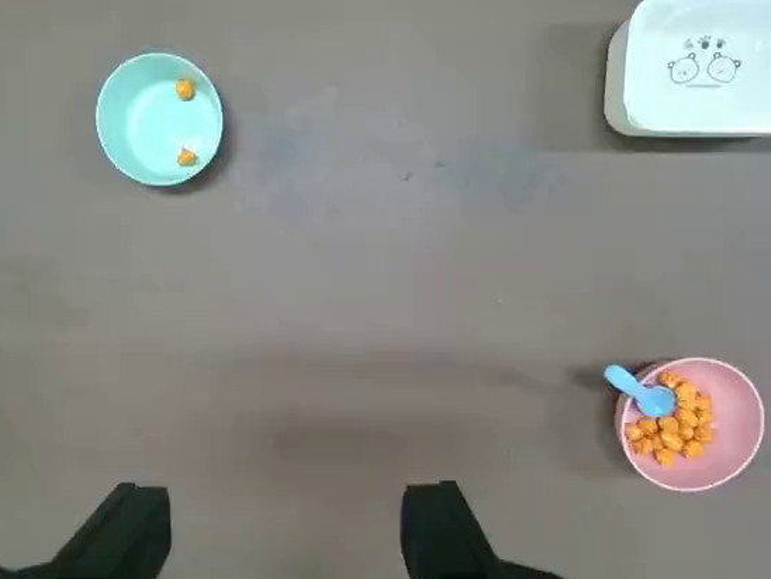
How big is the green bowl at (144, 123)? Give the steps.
Real size ≈ 12.0 cm
Edge pixels: (159, 52), (159, 185)
Apparent size = 185 - 52 = 133 px
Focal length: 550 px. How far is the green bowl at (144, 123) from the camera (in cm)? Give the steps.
Distance = focal length × real size / apparent size = 550 × 12.0 / 133 = 49.6 cm
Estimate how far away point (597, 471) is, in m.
0.589
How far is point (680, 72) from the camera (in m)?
0.468
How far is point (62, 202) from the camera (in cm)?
55.8
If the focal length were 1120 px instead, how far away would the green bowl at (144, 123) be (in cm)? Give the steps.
Distance = focal length × real size / apparent size = 1120 × 12.0 / 133 = 101.1 cm
